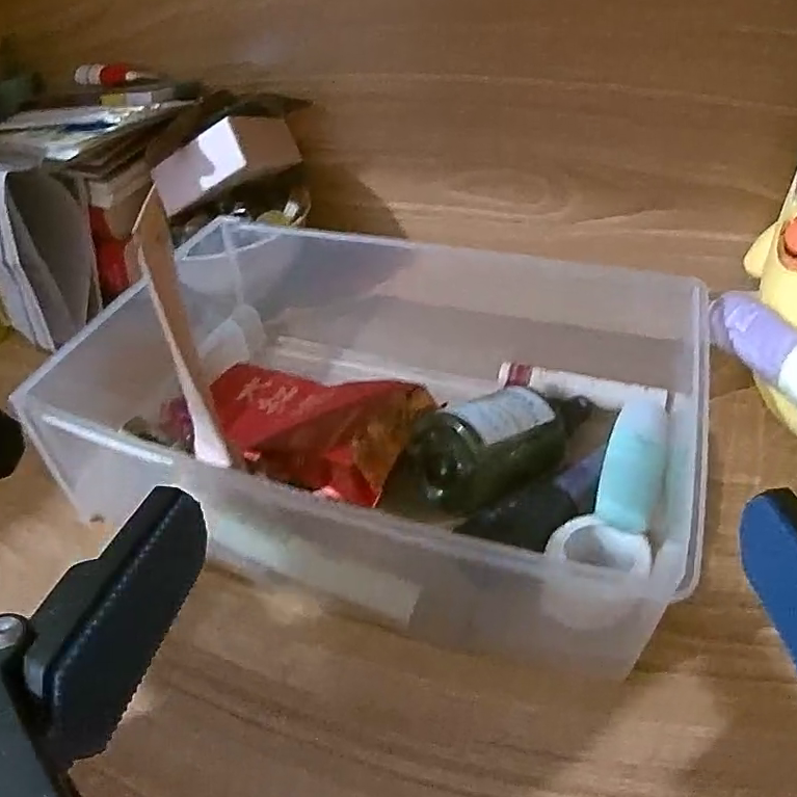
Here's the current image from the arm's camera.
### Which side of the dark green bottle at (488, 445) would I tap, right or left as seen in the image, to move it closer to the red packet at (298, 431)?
right

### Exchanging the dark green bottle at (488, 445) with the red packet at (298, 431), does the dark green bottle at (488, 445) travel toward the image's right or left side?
left

